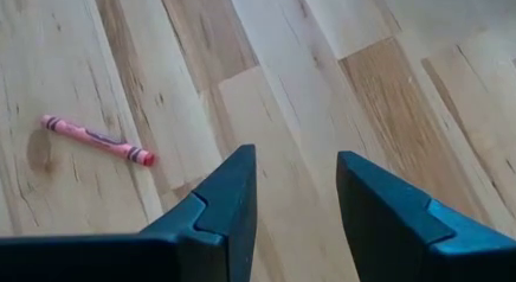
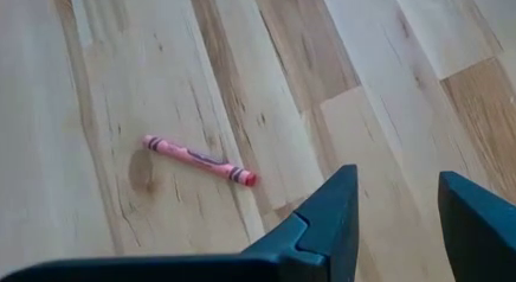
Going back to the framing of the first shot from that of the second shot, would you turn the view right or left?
right
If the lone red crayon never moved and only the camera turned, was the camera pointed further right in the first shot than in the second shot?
yes
